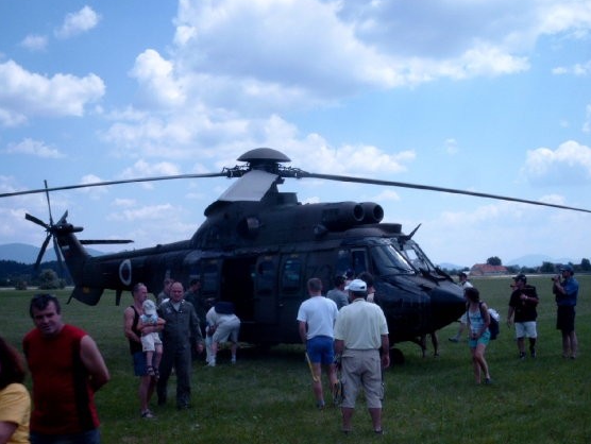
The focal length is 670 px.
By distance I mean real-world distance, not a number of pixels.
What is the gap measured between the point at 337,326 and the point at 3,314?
26.0 m

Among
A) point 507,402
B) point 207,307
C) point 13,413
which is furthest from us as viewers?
point 207,307

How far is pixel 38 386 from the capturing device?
4.65 metres

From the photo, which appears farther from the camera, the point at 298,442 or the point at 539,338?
the point at 539,338

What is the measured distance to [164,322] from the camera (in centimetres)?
876

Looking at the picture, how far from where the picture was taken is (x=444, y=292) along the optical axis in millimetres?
11483

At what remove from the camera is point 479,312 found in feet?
33.7

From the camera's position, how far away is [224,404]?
9327 mm

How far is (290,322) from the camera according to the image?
13017 mm

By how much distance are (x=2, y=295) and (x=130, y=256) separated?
1788 inches

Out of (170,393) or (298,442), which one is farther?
(170,393)

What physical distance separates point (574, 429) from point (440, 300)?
4416 mm

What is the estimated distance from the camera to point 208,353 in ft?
44.0

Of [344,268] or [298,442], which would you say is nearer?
[298,442]

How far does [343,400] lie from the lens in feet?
24.2

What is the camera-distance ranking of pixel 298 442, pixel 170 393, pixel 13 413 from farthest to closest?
pixel 170 393 > pixel 298 442 > pixel 13 413

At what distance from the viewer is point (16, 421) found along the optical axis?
137 inches

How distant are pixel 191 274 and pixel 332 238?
11.9 feet

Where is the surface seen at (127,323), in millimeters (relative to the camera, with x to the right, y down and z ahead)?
(-2140, 1291, 8554)

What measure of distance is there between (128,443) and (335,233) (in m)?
6.55

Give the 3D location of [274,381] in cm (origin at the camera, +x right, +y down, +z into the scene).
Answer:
(-34, 265, 1109)

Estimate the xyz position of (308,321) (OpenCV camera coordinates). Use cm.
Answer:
(17, 130, 875)

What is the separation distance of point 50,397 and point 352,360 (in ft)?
11.7
